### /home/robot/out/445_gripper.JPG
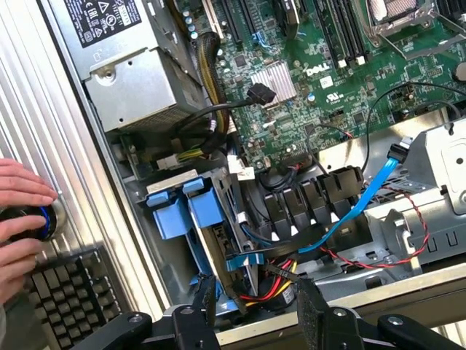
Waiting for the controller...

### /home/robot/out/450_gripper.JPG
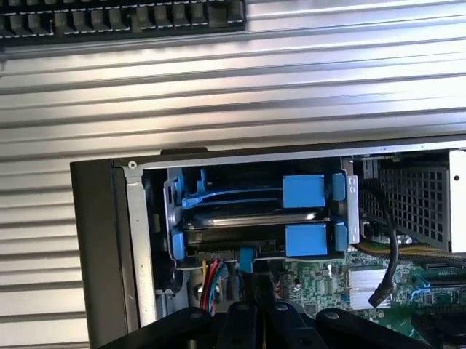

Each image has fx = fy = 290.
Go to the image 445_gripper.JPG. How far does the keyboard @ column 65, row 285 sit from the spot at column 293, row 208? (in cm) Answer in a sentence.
The distance of the spot at column 293, row 208 from the keyboard @ column 65, row 285 is about 33.2 centimeters.
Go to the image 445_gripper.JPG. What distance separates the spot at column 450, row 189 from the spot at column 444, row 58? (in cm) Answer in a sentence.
distance from the spot at column 450, row 189 to the spot at column 444, row 58 is roughly 16.6 centimeters
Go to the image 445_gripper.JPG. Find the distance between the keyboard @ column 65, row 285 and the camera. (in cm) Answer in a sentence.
The keyboard @ column 65, row 285 has a depth from the camera of 39.4 centimeters.
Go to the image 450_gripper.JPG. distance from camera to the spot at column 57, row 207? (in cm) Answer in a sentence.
Along the camera's viewing axis, the spot at column 57, row 207 is 35.1 centimeters out.
